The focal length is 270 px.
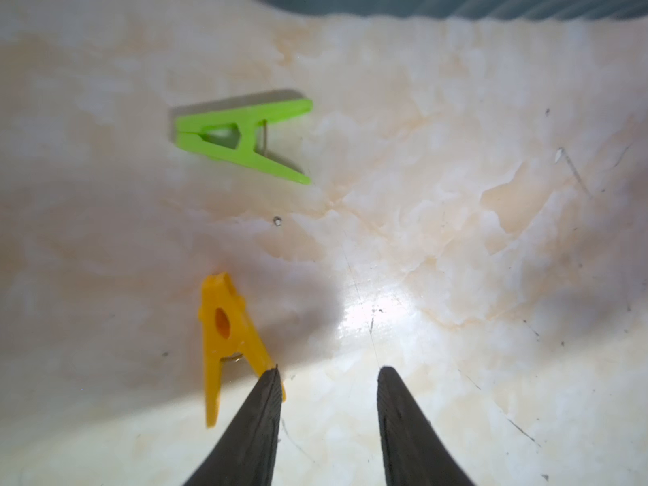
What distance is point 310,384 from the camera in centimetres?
12.3

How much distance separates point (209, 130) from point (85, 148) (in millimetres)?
41

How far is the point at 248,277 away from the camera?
11.0 cm

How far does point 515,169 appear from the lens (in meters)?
0.131

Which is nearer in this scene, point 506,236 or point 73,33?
point 73,33

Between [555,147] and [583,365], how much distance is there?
0.121m

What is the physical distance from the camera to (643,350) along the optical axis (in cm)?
17.2

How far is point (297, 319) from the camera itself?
4.61 inches

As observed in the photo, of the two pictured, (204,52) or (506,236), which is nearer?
(204,52)

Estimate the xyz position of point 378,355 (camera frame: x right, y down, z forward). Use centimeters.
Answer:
(2.6, 4.9, 12.9)

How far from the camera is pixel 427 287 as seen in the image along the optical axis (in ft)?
0.425

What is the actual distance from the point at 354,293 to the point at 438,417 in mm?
81

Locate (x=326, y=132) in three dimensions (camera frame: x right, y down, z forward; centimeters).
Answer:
(0.1, -4.2, 10.8)

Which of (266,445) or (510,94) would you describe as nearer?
(266,445)

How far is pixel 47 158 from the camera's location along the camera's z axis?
0.289 feet

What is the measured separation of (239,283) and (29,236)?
69 mm

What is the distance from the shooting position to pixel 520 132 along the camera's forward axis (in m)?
0.128
